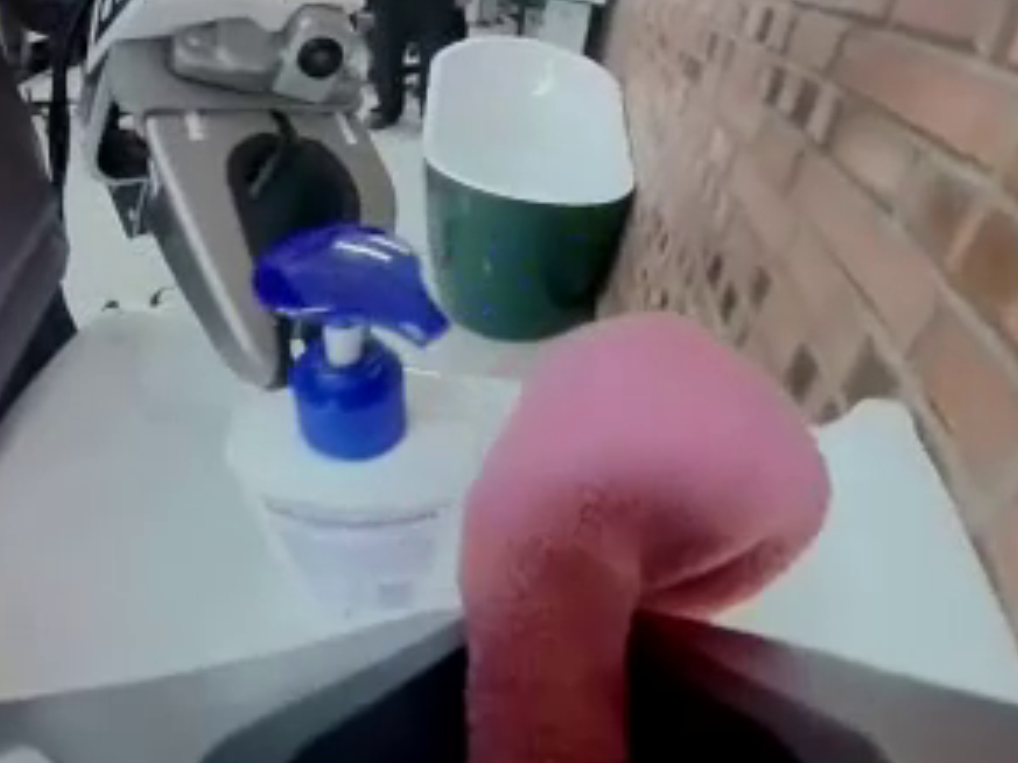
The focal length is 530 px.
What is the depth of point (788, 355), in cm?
45.5
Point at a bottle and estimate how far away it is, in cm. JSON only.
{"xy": [355, 481], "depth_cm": 13.4}
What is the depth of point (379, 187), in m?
0.210
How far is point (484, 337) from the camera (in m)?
1.575
